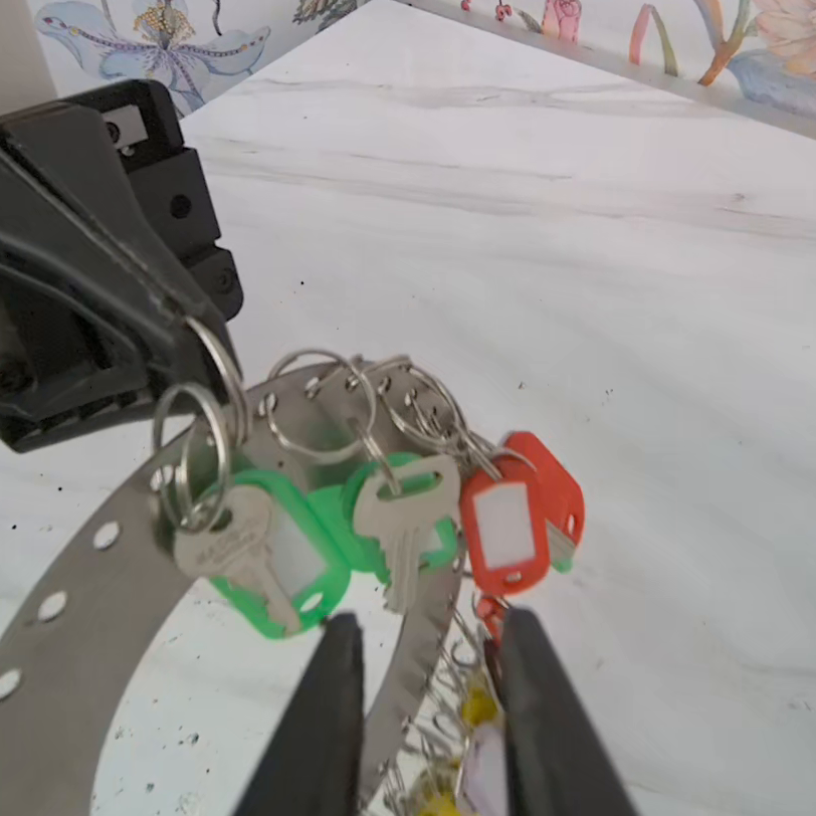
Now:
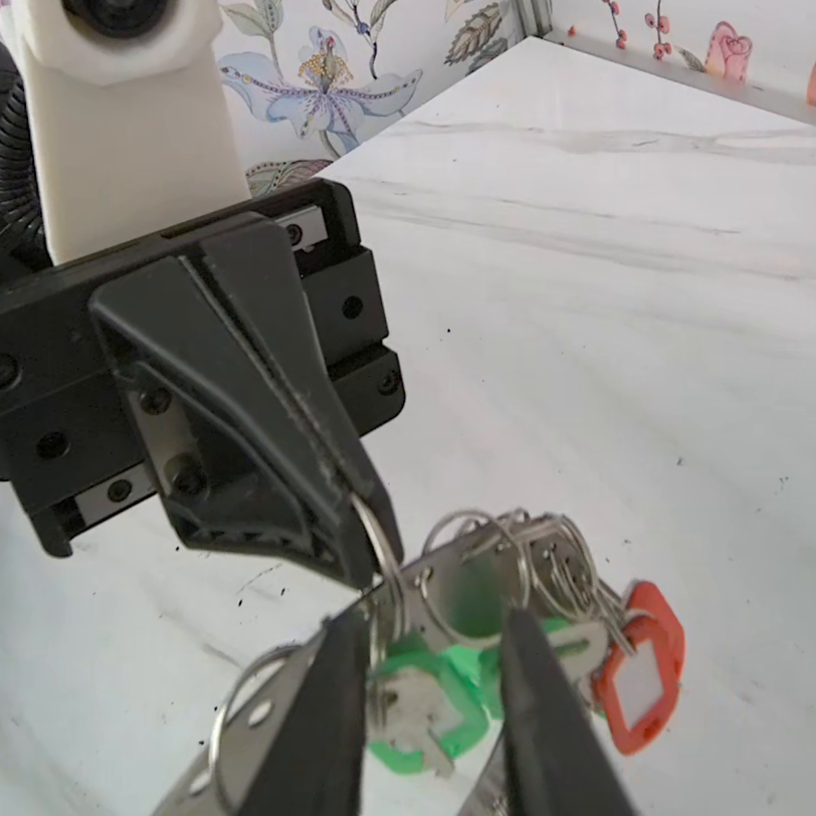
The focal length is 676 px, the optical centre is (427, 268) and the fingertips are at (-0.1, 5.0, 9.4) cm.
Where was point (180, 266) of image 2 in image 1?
out of view
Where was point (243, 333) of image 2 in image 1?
[58, 197]
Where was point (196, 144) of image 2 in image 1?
out of view
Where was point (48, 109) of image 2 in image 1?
out of view
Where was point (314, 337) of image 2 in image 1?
[137, 208]
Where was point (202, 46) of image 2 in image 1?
out of view
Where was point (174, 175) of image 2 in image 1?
out of view
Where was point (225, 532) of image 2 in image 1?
[58, 419]
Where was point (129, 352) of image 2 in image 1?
out of view
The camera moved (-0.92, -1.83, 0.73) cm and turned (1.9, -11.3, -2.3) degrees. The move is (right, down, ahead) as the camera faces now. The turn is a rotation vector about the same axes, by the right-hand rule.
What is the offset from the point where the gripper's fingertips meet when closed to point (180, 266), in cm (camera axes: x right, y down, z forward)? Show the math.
Same point in image 1: out of view, so can't triangulate
Depth ~ 14.8 cm
Right of the camera = (x - centre x) * depth / focal length = (180 - 427) * 14.8 / 676 = -5.4 cm
Down from the camera = (y - centre y) * depth / focal length = (266 - 268) * 14.8 / 676 = 0.0 cm
From the fingertips = (right, down, depth) - fingertips = (-5.4, 0.0, 14.8) - (-0.1, 5.0, 9.4) = (-5.3, -5.0, 5.4) cm
Between the fingers? no
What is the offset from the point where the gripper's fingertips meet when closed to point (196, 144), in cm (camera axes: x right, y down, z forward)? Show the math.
Same point in image 1: out of view, so can't triangulate
Depth ~ 16.6 cm
Right of the camera = (x - centre x) * depth / focal length = (196 - 427) * 16.6 / 676 = -5.7 cm
Down from the camera = (y - centre y) * depth / focal length = (144 - 268) * 16.6 / 676 = -3.0 cm
From the fingertips = (right, down, depth) - fingertips = (-5.7, -3.0, 16.6) - (-0.1, 5.0, 9.4) = (-5.6, -8.0, 7.2) cm
Between the fingers? no
